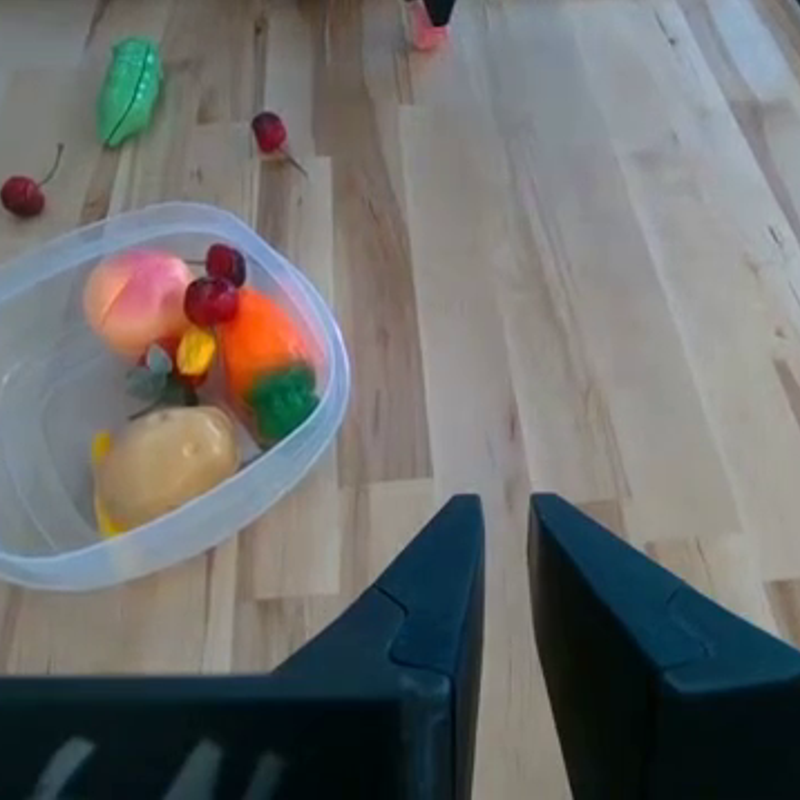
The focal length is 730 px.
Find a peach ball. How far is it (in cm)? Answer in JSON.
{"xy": [141, 291], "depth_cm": 33.2}
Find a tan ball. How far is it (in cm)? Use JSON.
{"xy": [170, 461], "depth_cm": 28.5}
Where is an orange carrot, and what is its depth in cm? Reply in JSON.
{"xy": [260, 334], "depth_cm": 33.1}
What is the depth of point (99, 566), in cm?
26.8
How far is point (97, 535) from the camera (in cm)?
31.0
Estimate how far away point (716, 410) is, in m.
0.35
